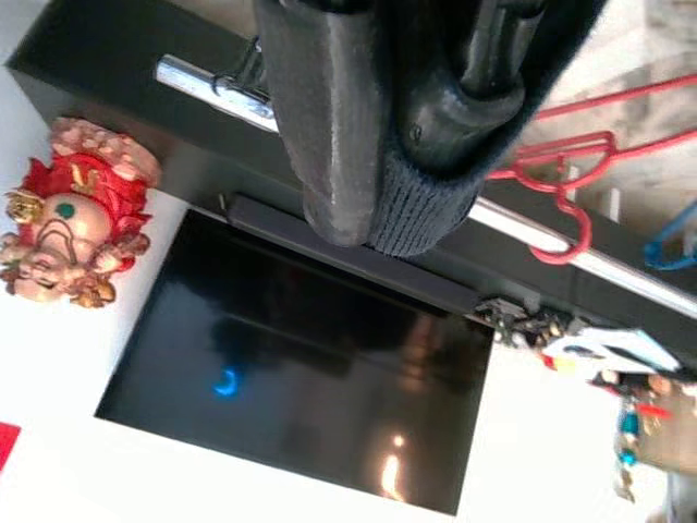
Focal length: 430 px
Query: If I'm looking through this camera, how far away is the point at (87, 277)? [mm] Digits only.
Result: 815
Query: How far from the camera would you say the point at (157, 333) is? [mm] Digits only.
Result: 864
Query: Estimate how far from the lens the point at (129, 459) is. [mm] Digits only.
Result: 863
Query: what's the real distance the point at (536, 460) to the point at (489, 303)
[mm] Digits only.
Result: 470
